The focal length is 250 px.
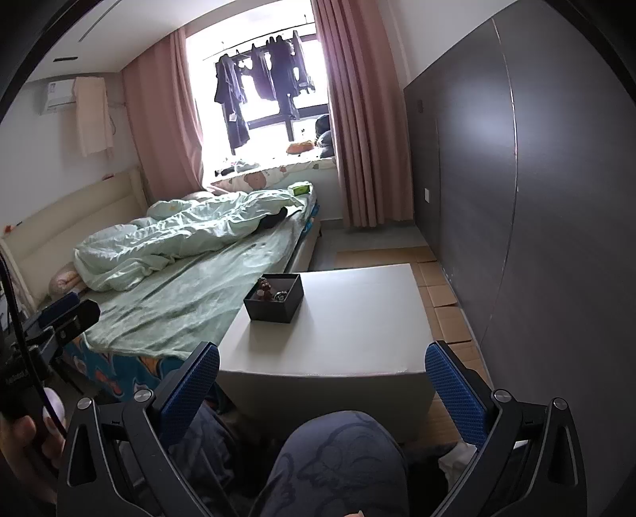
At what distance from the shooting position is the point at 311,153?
7.351 feet

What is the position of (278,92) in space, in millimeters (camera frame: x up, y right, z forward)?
(1774, -420, 1895)

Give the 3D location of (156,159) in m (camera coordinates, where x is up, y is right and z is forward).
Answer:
(1.150, -1.659, 1.858)

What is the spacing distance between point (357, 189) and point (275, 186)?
72.0 centimetres

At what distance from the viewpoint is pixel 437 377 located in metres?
0.092

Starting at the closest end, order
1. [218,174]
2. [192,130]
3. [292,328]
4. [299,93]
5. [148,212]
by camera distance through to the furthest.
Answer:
[292,328], [148,212], [192,130], [299,93], [218,174]

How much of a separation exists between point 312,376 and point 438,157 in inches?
50.20

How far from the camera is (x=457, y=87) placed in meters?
0.652

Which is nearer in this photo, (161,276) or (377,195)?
(161,276)

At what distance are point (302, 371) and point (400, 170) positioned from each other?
1784mm

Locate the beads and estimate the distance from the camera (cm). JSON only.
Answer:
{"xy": [264, 286], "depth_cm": 52.3}

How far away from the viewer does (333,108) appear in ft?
4.989

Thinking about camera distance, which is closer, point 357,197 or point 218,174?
point 357,197

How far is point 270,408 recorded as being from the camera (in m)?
0.465

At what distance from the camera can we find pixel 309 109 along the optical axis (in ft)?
7.946

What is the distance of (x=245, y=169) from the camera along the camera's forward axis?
223.4cm

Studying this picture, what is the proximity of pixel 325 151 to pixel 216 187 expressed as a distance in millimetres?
1051

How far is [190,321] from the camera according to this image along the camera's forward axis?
0.574m
